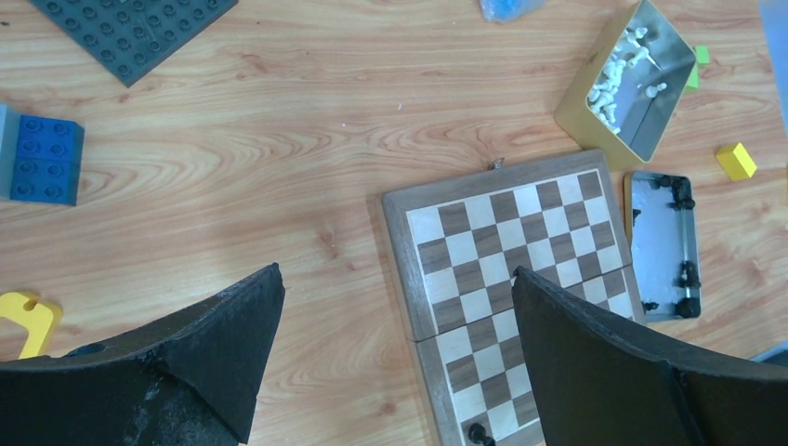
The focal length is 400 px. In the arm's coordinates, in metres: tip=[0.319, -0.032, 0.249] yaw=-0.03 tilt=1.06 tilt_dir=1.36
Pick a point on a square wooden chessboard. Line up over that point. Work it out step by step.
Square wooden chessboard: pixel (529, 216)
Going straight down, the gripper lands at: (317, 277)
Offset right in the picture ≈ 0.220 m
Offset up in the picture ≈ 0.071 m
Picture right, in the arm's axes = (cos(yaw), sin(yaw)) = (cos(-0.03), sin(-0.03)) = (1.000, -0.030)
Picture up, in the arm's axes = (-sin(yaw), cos(yaw)) = (0.030, 1.000)
Move = offset right × picture right + offset up × picture up = 0.220 × (1.000, -0.030) + 0.071 × (0.030, 1.000) = (0.222, 0.064) m
Target = tip + move = (0.319, -0.032) + (0.222, 0.064) = (0.541, 0.032) m
Length of the move = √(0.222² + 0.064²) = 0.231 m
Already lined up (within 0.02 m)? 0.231 ≥ 0.02, so no
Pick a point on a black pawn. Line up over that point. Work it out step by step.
Black pawn: pixel (474, 427)
Going straight down, the gripper lands at: (317, 277)
Offset right in the picture ≈ 0.153 m
Offset up in the picture ≈ -0.141 m
Picture right, in the arm's axes = (cos(yaw), sin(yaw)) = (cos(-0.03), sin(-0.03)) = (1.000, -0.030)
Picture up, in the arm's axes = (-sin(yaw), cos(yaw)) = (0.030, 1.000)
Move = offset right × picture right + offset up × picture up = 0.153 × (1.000, -0.030) + (-0.141) × (0.030, 1.000) = (0.149, -0.146) m
Target = tip + move = (0.319, -0.032) + (0.149, -0.146) = (0.468, -0.178) m
Length of the move = √(0.149² + (-0.146)²) = 0.209 m
Already lined up (within 0.02 m)? 0.209 ≥ 0.02, so no
